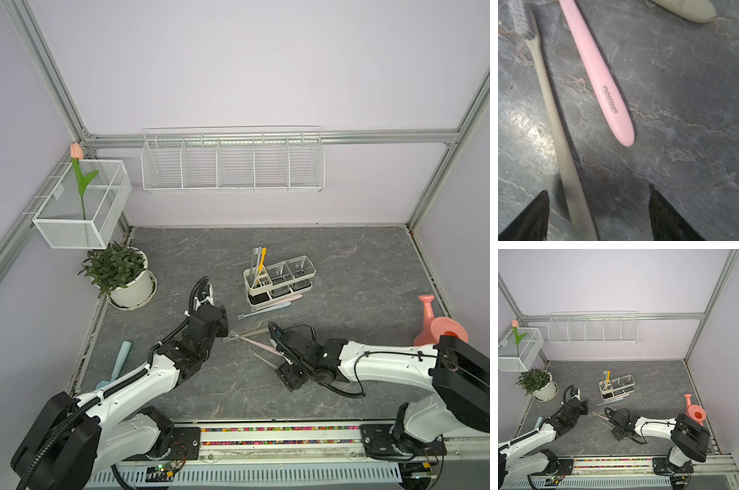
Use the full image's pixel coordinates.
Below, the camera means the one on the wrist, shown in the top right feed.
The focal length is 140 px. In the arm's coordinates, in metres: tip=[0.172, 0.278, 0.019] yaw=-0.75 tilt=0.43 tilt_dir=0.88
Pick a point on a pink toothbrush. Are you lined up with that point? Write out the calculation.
Pink toothbrush: pixel (597, 70)
Spot straight below the gripper: (599, 192)
Offset right in the picture ≈ -0.002 m
Offset up in the picture ≈ 0.081 m
Picture right, in the arm's axes = (cos(yaw), sin(yaw)) = (cos(-0.75), sin(-0.75)) = (0.732, -0.682)
Picture up, in the arm's axes = (-sin(yaw), cos(yaw)) = (0.682, 0.732)
Move = offset right * picture right + offset up * picture up = -0.002 * (0.732, -0.682) + 0.081 * (0.682, 0.732) = (0.054, 0.061) m
Target = tip + move = (0.172, 0.278) + (0.054, 0.061) = (0.226, 0.339) m
Distance to move = sqrt(0.054^2 + 0.061^2) = 0.081 m
Lined up (within 0.02 m)? 0.081 >= 0.02, so no
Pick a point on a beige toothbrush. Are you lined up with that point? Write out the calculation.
Beige toothbrush: pixel (549, 111)
Spot straight below the gripper: (599, 192)
Offset right in the picture ≈ -0.036 m
Offset up in the picture ≈ 0.056 m
Picture right, in the arm's axes = (cos(yaw), sin(yaw)) = (cos(-0.75), sin(-0.75)) = (0.732, -0.682)
Picture up, in the arm's axes = (-sin(yaw), cos(yaw)) = (0.682, 0.732)
Move = offset right * picture right + offset up * picture up = -0.036 * (0.732, -0.682) + 0.056 * (0.682, 0.732) = (0.012, 0.066) m
Target = tip + move = (0.172, 0.278) + (0.012, 0.066) = (0.184, 0.344) m
Distance to move = sqrt(0.012^2 + 0.066^2) = 0.067 m
Lined up (within 0.02 m)? 0.067 >= 0.02, so no
